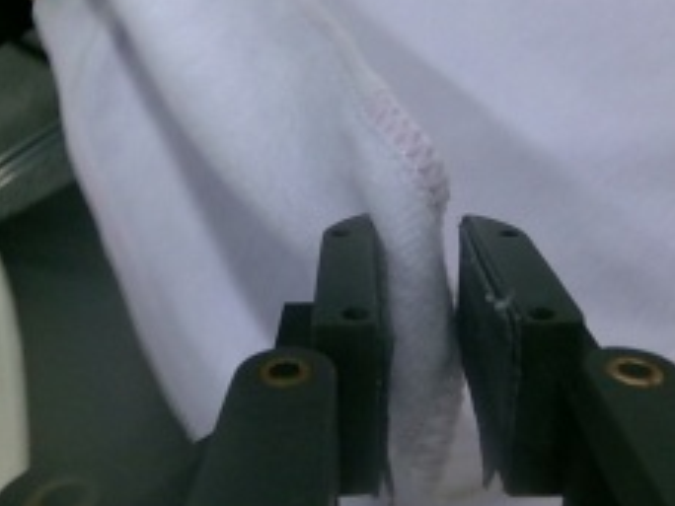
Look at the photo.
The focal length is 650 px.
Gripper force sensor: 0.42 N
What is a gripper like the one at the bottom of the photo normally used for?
It is used for grasping and holding objects.
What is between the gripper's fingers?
A fold of white fabric
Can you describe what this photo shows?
The view looks past two dark gripper fingers with brass-coloured rings around their holes. Pale white fabric with a stitched edge fills most of the frame, and a fold of it runs between the fingers. A dark grey surface and part of a pale curved object show at the left.
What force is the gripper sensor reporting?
The gripper force sensor reports 0.42 N.
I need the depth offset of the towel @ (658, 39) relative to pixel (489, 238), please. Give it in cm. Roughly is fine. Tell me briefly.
Around 11 centimeters deeper.
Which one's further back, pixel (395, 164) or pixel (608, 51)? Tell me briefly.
Probably pixel (608, 51).
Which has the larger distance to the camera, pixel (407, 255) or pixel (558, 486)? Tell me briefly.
Farther: pixel (407, 255)
